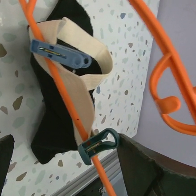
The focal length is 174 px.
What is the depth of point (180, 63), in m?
0.12
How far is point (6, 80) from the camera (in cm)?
21.1
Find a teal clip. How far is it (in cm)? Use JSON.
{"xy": [98, 141], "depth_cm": 14.8}
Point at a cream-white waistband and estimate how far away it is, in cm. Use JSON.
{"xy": [85, 87], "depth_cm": 16.5}
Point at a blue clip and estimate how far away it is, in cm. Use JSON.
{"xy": [60, 53], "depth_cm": 14.4}
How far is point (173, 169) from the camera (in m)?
0.07
